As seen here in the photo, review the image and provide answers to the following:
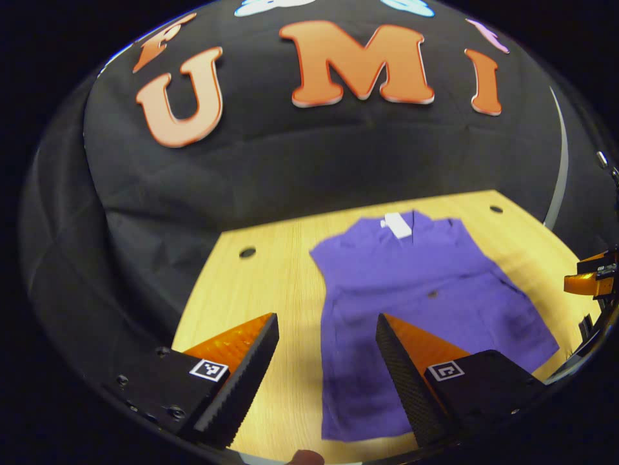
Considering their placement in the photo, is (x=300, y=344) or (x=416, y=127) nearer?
(x=300, y=344)

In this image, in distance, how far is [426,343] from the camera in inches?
3.46

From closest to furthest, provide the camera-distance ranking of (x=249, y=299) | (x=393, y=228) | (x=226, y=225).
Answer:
(x=249, y=299), (x=393, y=228), (x=226, y=225)

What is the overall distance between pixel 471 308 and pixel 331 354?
271 mm

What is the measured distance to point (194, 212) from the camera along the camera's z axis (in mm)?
632

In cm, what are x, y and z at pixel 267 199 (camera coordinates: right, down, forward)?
(-13.1, -11.6, 63.0)

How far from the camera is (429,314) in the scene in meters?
0.290

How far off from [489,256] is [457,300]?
7.73 inches

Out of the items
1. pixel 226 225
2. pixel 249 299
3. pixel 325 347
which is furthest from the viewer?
pixel 226 225

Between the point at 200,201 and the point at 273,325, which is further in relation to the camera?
the point at 200,201

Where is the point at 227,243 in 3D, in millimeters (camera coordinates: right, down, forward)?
(-280, 42, 660)

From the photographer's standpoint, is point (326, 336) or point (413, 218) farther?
point (413, 218)

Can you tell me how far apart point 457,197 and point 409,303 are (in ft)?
1.825

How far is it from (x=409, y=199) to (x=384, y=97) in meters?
0.402

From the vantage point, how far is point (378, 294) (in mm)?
365

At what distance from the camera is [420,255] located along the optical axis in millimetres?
422

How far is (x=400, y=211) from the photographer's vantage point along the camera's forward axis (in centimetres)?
61.2

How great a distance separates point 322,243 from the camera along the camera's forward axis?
56.0cm

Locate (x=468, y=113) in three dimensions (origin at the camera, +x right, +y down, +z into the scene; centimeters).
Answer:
(47.1, -42.1, 38.1)

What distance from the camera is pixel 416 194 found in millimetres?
635

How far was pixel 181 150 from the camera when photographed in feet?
1.537

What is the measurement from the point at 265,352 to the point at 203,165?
58.2cm

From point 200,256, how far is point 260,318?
73.5 cm
